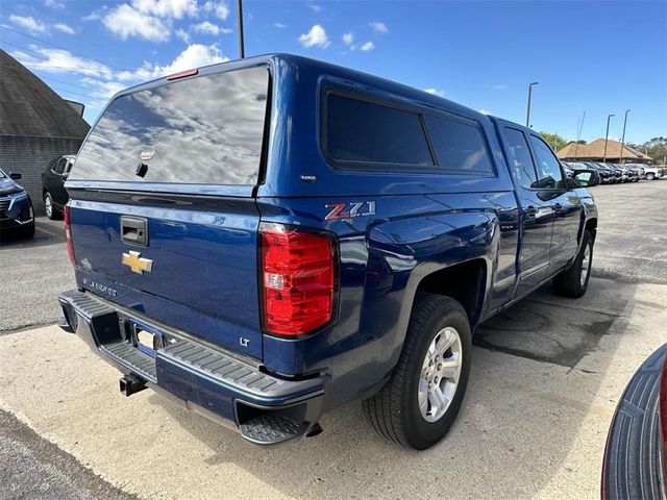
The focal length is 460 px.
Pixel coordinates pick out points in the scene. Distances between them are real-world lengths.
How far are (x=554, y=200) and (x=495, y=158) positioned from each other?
125cm

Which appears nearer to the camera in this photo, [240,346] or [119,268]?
[240,346]

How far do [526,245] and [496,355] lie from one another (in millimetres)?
981

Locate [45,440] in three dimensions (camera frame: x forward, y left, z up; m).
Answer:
(2.69, 1.70, -1.12)

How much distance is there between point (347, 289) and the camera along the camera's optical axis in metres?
1.94

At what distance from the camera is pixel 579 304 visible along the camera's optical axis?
5.40 meters

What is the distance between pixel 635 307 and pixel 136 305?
533cm

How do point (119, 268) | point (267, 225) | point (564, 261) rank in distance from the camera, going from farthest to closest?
point (564, 261), point (119, 268), point (267, 225)

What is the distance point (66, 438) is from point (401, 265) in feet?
7.35

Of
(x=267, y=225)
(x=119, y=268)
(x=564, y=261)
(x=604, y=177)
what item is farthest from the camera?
(x=604, y=177)

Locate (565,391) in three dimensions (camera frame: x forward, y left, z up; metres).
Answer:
(3.30, -1.67, -1.02)

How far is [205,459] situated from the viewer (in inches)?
99.9

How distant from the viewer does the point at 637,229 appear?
11.5 meters

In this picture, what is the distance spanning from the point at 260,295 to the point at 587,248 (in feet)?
17.2

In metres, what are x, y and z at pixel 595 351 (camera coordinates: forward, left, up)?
(4.01, -2.30, -0.89)

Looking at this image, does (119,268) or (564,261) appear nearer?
(119,268)

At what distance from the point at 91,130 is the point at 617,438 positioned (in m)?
3.30

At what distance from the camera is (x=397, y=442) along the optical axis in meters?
2.50

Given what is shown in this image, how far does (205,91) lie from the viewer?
2.26 m

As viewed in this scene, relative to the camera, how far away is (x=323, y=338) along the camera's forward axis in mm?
1910

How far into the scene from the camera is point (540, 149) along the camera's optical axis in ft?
14.6

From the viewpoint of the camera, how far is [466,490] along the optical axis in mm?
2307
